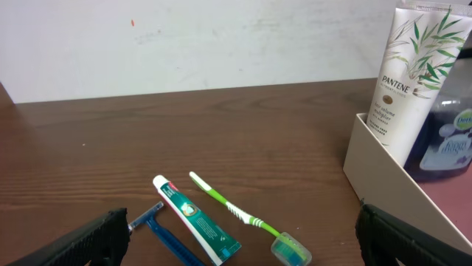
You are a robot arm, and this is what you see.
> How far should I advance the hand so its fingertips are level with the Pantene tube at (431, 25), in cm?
14.3 centimeters
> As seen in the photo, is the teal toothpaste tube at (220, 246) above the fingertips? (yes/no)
no
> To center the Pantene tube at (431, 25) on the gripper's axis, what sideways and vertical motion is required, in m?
0.160 meters right, 0.066 meters up
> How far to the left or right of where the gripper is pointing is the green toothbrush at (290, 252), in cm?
5.4 centimeters right
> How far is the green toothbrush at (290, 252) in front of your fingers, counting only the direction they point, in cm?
9.0 centimeters
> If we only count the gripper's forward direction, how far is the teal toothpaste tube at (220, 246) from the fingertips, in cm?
10.2 centimeters
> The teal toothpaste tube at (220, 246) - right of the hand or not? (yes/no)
no
